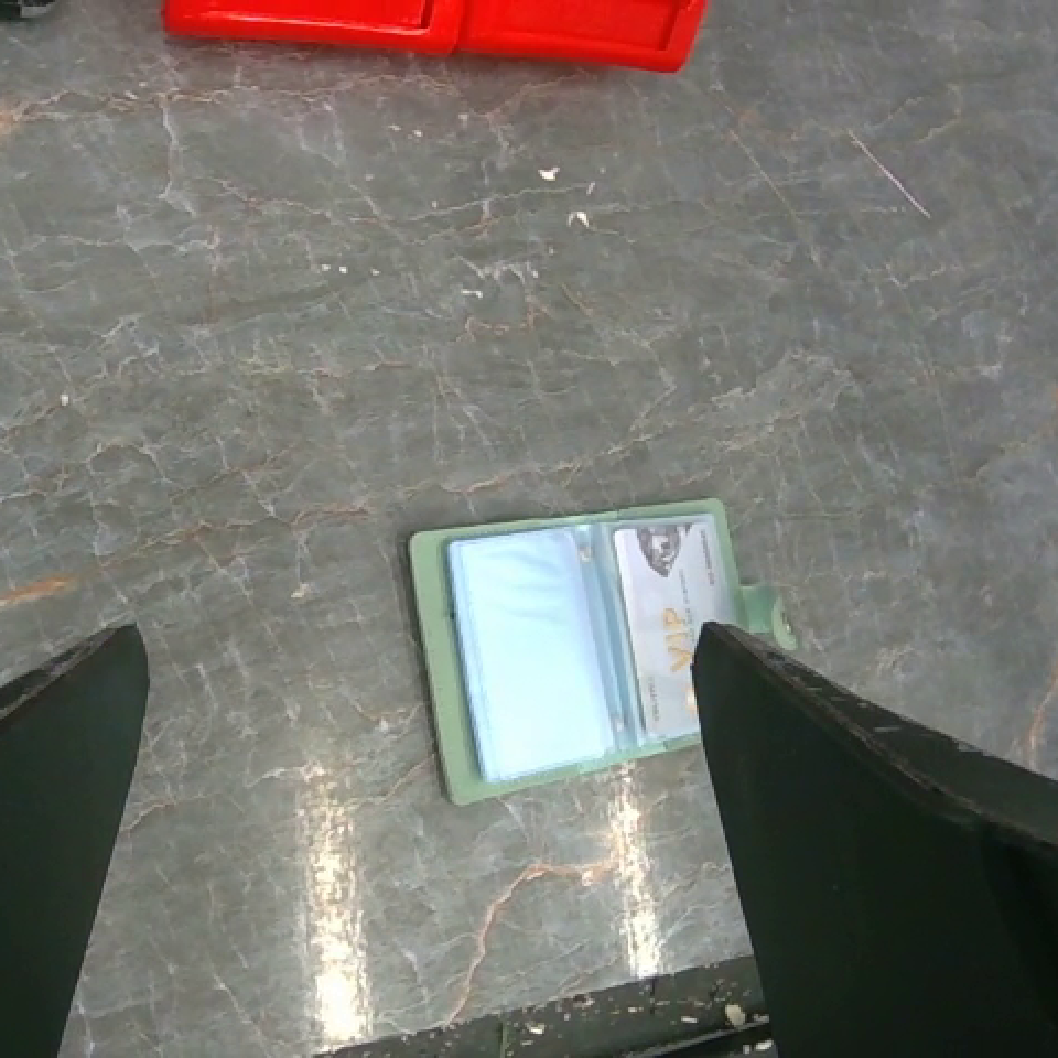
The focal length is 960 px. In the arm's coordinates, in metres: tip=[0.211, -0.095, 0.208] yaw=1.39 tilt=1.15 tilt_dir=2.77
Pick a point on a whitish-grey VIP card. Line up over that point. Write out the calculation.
Whitish-grey VIP card: pixel (673, 549)
Going straight down, the gripper lands at: (199, 710)
Gap right in the picture ≈ 0.197 m
Gap up in the picture ≈ 0.072 m
Picture right, in the arm's axes = (cos(yaw), sin(yaw)) = (cos(1.39), sin(1.39)) = (0.180, 0.984)
Picture up, in the arm's axes = (-sin(yaw), cos(yaw)) = (-0.984, 0.180)
Move = gap right * picture right + gap up * picture up = 0.197 * (0.180, 0.984) + 0.072 * (-0.984, 0.180) = (-0.035, 0.207) m
Target = tip + move = (0.211, -0.095) + (-0.035, 0.207) = (0.176, 0.112) m
Distance to move = sqrt((-0.035)^2 + 0.207^2) = 0.210 m
Lined up already (within 0.02 m)? 0.210 >= 0.02, so no
